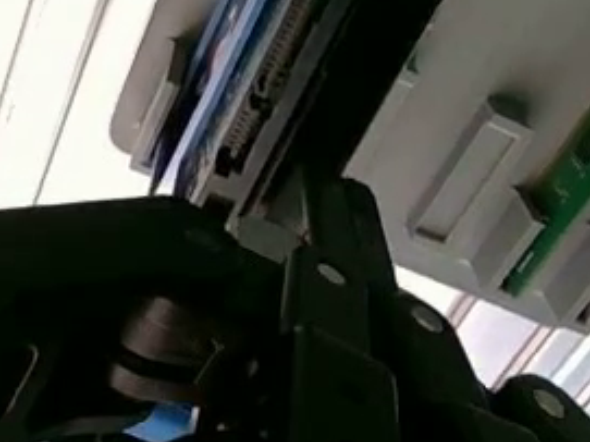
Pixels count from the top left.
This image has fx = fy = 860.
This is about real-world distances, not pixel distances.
* **est. distance the spot at (131, 140) to the spot at (149, 33):** 40 millimetres.
* **the spot at (48, 94) distance from viewpoint:** 313 millimetres.
* **closest between the spot at (131, 140) and the spot at (345, 225):** The spot at (345, 225).
* **3D dist the spot at (582, 35) to the spot at (575, 190):** 53 millimetres.
* **the spot at (170, 116) observed depth:** 297 millimetres.
* **the spot at (48, 94) ↔ the spot at (170, 116) distance:** 50 millimetres.
* **measured depth of the spot at (582, 35):** 304 millimetres.
* **the spot at (149, 33) depth estimate:** 299 millimetres.
